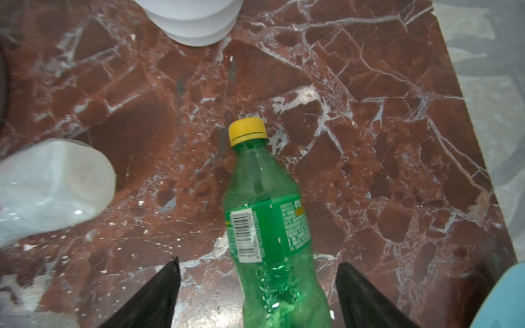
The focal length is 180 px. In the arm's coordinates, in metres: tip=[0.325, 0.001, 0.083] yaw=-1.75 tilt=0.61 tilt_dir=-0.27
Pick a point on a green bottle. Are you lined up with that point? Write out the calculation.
Green bottle: at (267, 224)
Spot straight below the gripper: (251, 254)
Gap right in the image ~ 0.011 m
Gap up in the image ~ 0.018 m
Image right, in the arm's axes = (cos(yaw), sin(yaw)) = (cos(-1.75), sin(-1.75)) = (-0.178, -0.984)
Image up, in the arm's axes = (-sin(yaw), cos(yaw)) = (0.984, -0.178)
Move = gap right * image right + gap up * image up = 0.011 * (-0.178, -0.984) + 0.018 * (0.984, -0.178) = (0.016, -0.014) m
Target = tip + move = (0.325, 0.001) + (0.016, -0.014) = (0.341, -0.013) m
Length of the move = sqrt(0.016**2 + (-0.014)**2) = 0.021 m
Lined up (within 0.02 m)? 0.021 >= 0.02, so no
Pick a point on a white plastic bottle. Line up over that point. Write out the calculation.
White plastic bottle: at (57, 178)
Spot straight below the gripper: (251, 254)
Gap right in the image ~ -0.130 m
Gap up in the image ~ 0.048 m
Image right, in the arm's axes = (cos(yaw), sin(yaw)) = (cos(-1.75), sin(-1.75)) = (-0.178, -0.984)
Image up, in the arm's axes = (-sin(yaw), cos(yaw)) = (0.984, -0.178)
Move = gap right * image right + gap up * image up = -0.130 * (-0.178, -0.984) + 0.048 * (0.984, -0.178) = (0.070, 0.119) m
Target = tip + move = (0.325, 0.001) + (0.070, 0.119) = (0.395, 0.120) m
Length of the move = sqrt(0.070**2 + 0.119**2) = 0.138 m
Lined up already (within 0.02 m)? 0.138 >= 0.02, so no
